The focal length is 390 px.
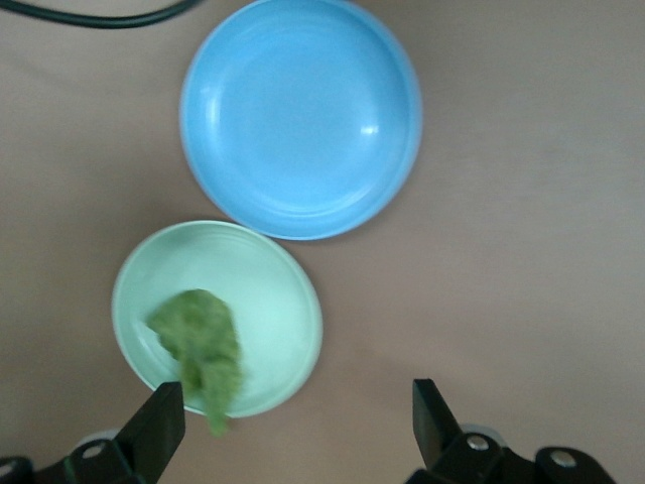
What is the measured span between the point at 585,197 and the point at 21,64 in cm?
51.9

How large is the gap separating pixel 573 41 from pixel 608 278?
206mm

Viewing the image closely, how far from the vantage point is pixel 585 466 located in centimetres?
9.2

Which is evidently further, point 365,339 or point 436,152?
point 365,339

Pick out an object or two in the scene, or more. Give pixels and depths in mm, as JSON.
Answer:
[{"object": "mint green plate", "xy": [277, 291], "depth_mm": 366}, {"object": "dark green lettuce", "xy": [201, 348], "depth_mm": 368}]

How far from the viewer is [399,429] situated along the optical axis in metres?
0.394

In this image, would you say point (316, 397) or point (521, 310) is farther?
point (316, 397)

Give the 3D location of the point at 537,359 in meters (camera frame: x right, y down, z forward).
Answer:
(0.203, 0.111, 0.369)

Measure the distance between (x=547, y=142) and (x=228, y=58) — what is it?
28.1cm

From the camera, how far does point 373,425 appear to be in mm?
395

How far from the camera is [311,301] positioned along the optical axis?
35.8 centimetres

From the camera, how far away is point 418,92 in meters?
0.327

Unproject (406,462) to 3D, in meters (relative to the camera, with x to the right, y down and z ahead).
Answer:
(0.085, 0.227, 0.401)

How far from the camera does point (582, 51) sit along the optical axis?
31.3 cm

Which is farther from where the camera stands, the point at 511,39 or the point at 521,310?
the point at 521,310

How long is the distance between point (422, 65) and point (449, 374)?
28.5cm

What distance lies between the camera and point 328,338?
0.380 m

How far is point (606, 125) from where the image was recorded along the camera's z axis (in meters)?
0.323
